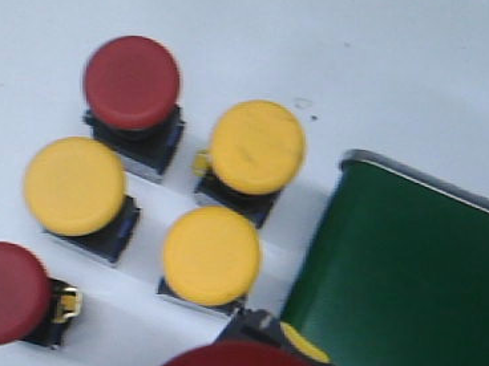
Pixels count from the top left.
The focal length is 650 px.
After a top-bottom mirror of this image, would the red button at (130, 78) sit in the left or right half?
left

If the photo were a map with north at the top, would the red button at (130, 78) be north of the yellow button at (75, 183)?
yes

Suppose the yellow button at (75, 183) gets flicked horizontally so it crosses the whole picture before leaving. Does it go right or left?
right

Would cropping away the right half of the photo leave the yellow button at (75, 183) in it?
yes

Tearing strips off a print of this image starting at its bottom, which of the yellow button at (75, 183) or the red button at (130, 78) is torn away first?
the yellow button

